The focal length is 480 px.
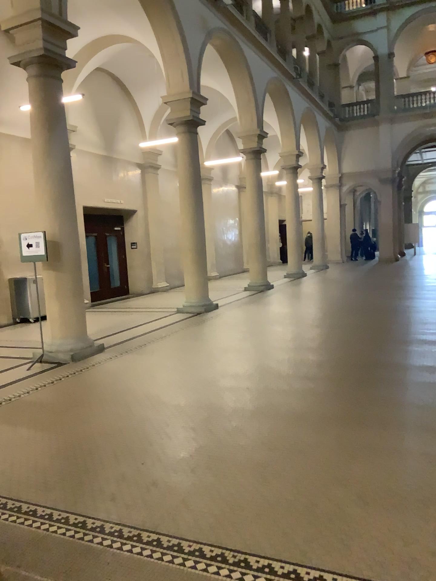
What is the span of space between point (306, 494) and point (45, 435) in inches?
88.8

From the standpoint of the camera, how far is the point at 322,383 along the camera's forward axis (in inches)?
192

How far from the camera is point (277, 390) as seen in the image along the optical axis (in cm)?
477

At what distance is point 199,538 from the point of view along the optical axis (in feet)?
8.23

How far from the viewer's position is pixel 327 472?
123 inches

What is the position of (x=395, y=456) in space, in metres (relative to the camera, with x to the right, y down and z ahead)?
(1.21, 1.17, 3.28)

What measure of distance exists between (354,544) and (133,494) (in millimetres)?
1330

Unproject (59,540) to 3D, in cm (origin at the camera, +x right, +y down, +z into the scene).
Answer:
(-84, 137, 257)

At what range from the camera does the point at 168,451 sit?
11.7ft

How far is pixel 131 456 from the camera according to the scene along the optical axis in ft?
11.5

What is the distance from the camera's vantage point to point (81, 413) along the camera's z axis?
447 cm

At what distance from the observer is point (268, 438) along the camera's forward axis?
3695 millimetres

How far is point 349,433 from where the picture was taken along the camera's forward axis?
369cm

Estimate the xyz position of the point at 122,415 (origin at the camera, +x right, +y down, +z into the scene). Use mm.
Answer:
(-852, 1185, 4352)
